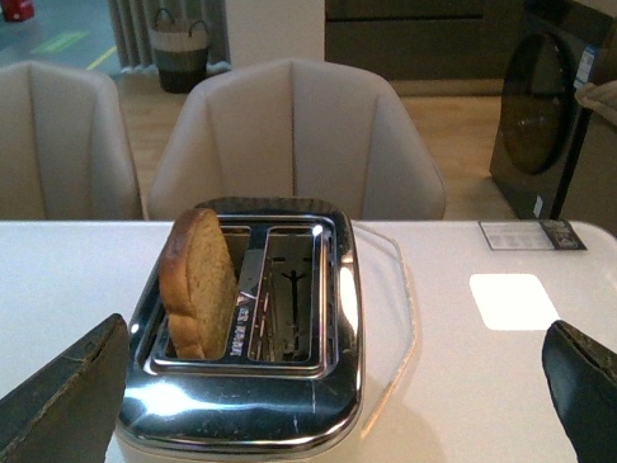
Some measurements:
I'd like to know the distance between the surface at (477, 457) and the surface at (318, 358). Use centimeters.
25.0
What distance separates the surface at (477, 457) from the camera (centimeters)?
45.5
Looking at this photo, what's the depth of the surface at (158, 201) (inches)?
31.8
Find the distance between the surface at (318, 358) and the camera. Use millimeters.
296
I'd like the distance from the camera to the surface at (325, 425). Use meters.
0.261
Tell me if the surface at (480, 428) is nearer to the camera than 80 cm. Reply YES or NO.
YES
